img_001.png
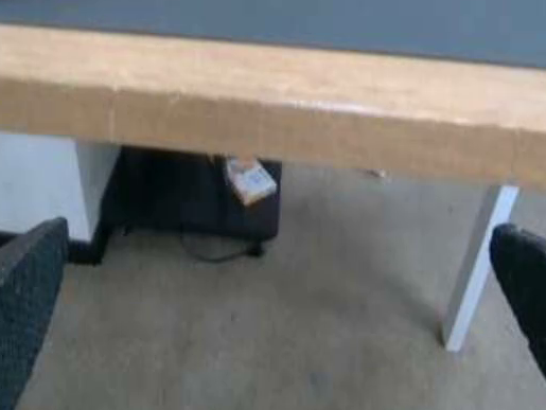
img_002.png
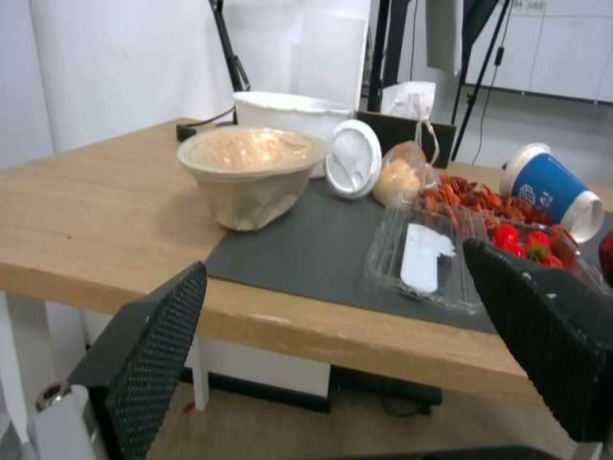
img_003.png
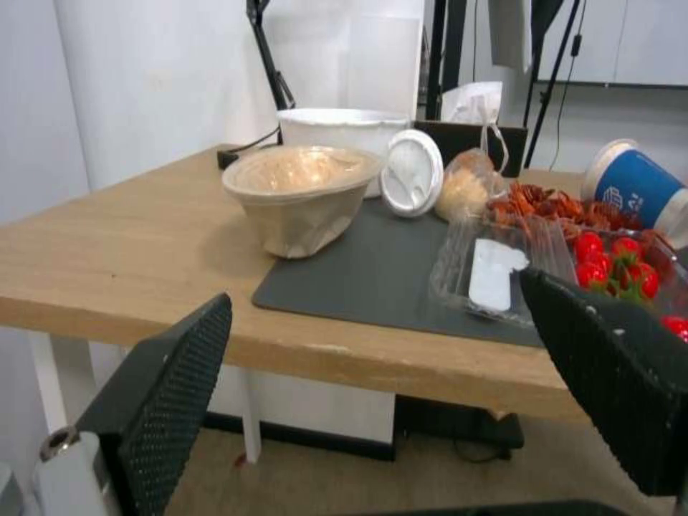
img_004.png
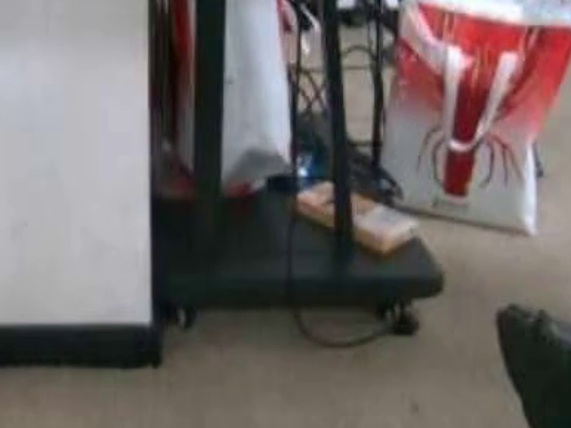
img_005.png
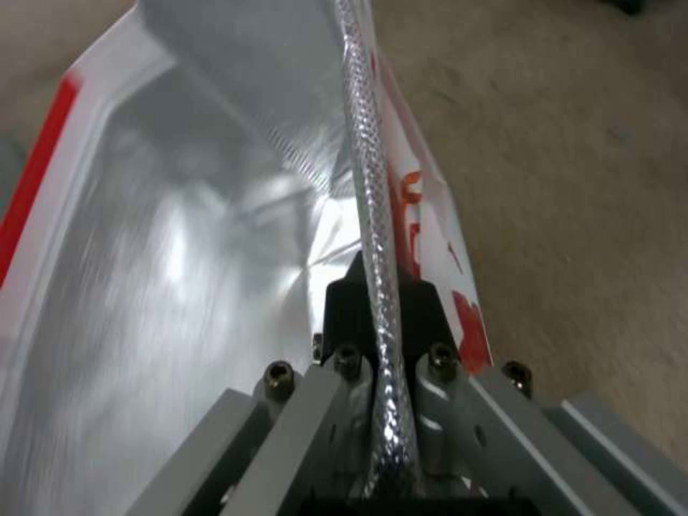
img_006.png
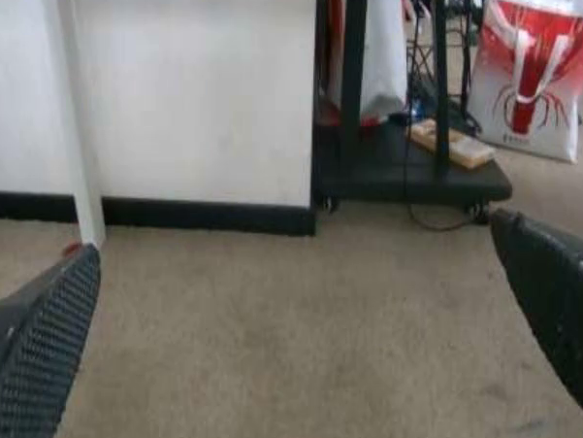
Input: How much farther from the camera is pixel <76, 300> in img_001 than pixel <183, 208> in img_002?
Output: 27.3 inches.
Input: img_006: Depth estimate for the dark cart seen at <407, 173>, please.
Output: Roughly 40.1 inches.
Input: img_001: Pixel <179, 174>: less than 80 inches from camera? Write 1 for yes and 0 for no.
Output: 1
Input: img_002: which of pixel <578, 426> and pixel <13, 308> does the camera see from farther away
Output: Pixel <13, 308>.
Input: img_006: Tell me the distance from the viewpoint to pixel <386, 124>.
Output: Roughly 47.0 inches.
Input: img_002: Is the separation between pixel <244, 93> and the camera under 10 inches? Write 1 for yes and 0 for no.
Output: 0
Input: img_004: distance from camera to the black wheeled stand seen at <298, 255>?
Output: Roughly 42.3 inches.
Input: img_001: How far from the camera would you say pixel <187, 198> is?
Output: Roughly 47.2 inches.
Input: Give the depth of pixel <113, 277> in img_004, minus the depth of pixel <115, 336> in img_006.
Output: 7.3 inches.
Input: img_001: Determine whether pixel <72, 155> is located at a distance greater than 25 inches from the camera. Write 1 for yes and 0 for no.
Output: 1
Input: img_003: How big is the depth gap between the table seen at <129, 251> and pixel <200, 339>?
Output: Roughly 10.2 inches.
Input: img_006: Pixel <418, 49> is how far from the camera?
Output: Roughly 60.1 inches.
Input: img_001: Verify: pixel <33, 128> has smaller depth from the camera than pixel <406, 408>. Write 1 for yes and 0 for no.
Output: 1
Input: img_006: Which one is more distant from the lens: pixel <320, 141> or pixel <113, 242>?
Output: Pixel <320, 141>.
